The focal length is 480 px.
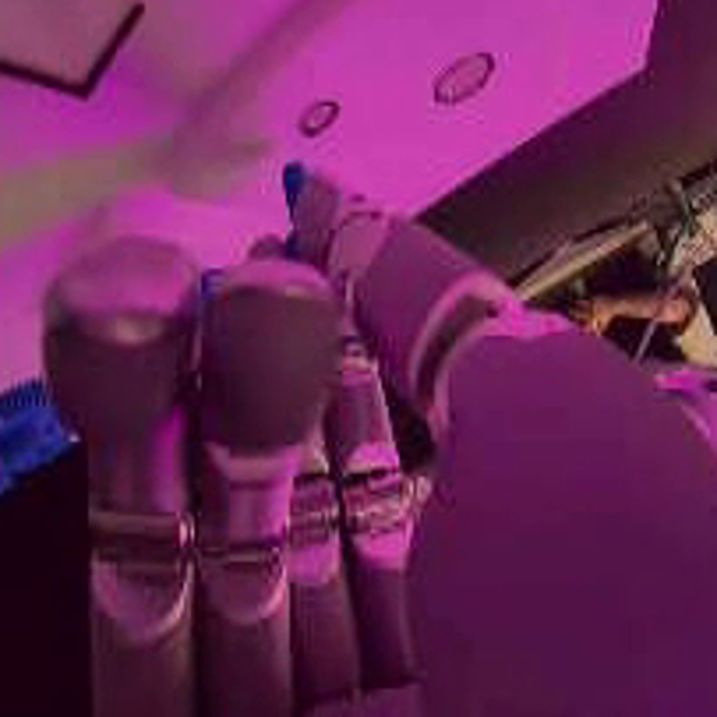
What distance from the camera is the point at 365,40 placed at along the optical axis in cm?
12.0

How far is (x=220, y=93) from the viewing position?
4.53 inches

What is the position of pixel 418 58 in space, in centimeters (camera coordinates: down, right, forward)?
(-7.5, 1.6, 13.7)

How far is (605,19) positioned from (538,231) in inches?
12.10

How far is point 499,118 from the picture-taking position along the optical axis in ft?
0.652

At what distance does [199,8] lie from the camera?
0.297 ft

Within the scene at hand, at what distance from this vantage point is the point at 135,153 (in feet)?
0.389

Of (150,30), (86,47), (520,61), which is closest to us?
(86,47)

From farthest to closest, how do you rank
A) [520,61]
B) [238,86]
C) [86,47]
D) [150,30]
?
[520,61], [238,86], [150,30], [86,47]

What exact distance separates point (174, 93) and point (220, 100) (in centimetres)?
1.3

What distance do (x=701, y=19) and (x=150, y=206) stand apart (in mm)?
255

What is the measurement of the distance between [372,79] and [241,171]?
0.046 m

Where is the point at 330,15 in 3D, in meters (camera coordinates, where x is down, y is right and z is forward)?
(-0.067, -0.009, 0.107)

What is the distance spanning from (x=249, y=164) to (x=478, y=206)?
0.199m

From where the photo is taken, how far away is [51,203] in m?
0.115

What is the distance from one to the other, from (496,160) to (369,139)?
0.111m

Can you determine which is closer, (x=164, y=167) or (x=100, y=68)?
(x=100, y=68)

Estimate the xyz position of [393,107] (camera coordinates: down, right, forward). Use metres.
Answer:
(-0.068, 0.010, 0.154)

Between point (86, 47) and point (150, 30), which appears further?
point (150, 30)

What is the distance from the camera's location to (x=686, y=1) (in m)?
0.159

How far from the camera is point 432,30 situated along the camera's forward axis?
0.128 metres

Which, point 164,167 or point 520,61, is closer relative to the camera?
point 164,167

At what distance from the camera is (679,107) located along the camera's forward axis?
28.5 cm
